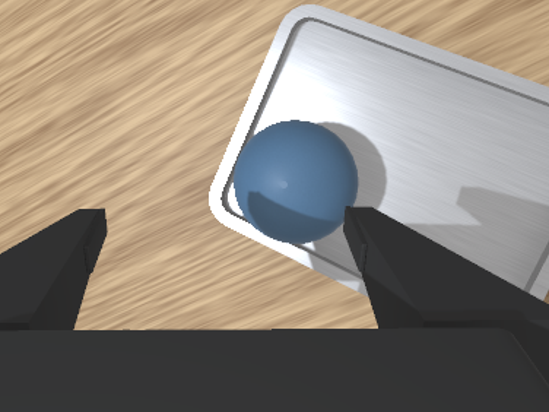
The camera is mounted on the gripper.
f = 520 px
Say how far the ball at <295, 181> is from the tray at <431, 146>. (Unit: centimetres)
8.1 centimetres
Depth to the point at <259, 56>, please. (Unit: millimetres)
273 millimetres
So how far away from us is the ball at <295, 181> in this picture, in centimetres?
21.5 centimetres
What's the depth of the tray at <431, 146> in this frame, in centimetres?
25.8 centimetres
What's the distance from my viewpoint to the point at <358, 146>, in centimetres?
26.5 centimetres
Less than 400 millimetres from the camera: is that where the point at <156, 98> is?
yes
